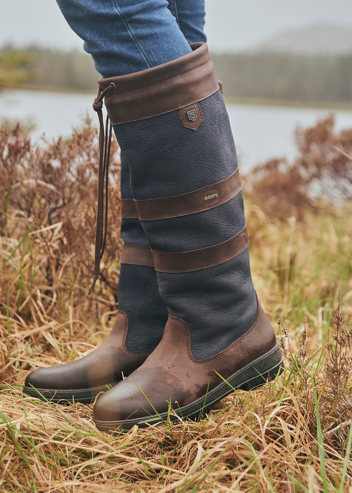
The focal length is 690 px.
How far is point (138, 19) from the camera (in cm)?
73.1
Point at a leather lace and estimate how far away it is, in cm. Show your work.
Pixel: (101, 183)
Edges: (89, 294), (107, 87)
Apparent span = √((107 - 89)² + (294 - 87)²) = 208 px
Real span ≈ 25.4 cm
Distance = focal length × real span / apparent span = 690 × 25.4 / 208 = 84.3 cm
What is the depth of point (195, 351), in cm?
81.3
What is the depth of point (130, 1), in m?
0.73
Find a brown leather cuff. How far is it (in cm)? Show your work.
Pixel: (161, 87)
Edges: (107, 107), (213, 68)
Apparent span = √((213 - 107)² + (107 - 68)²) = 113 px
Real span ≈ 12.5 cm
Distance = focal length × real span / apparent span = 690 × 12.5 / 113 = 76.3 cm
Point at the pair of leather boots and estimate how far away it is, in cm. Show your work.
Pixel: (174, 259)
Edges: (162, 418), (192, 45)
Apparent span = √((192 - 162)² + (418 - 45)²) = 374 px
Real span ≈ 43.5 cm
Distance = focal length × real span / apparent span = 690 × 43.5 / 374 = 80.3 cm
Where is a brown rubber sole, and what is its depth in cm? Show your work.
Pixel: (213, 397)
Edges: (100, 430), (282, 363)
Apparent span = √((282 - 100)² + (430 - 363)²) = 194 px
Real span ≈ 23.1 cm
Distance = focal length × real span / apparent span = 690 × 23.1 / 194 = 82.2 cm
